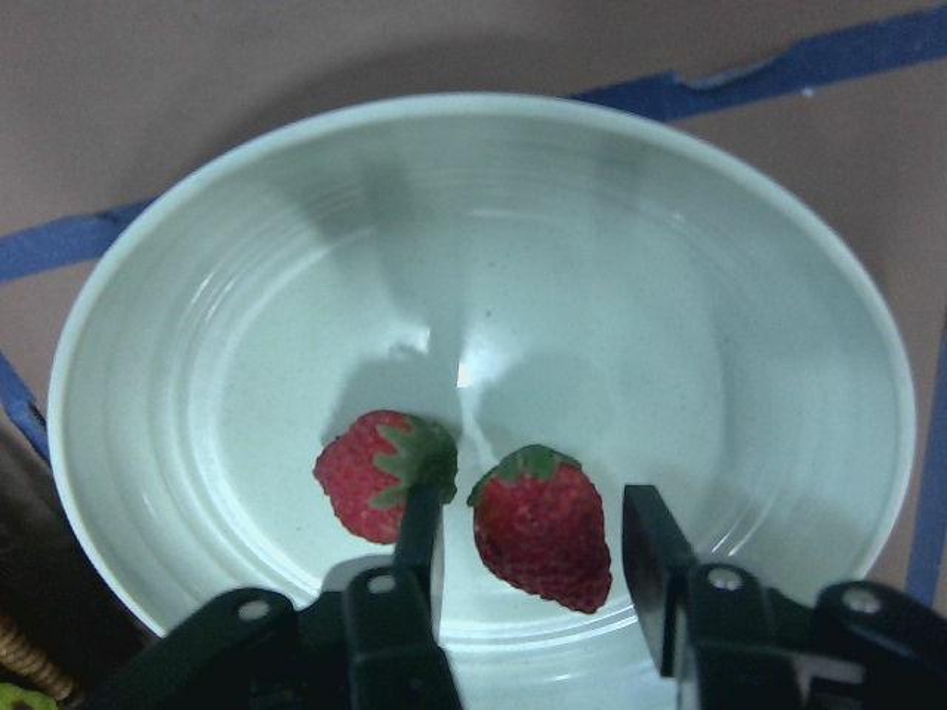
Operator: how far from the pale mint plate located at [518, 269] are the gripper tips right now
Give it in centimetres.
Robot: About 5.7 cm
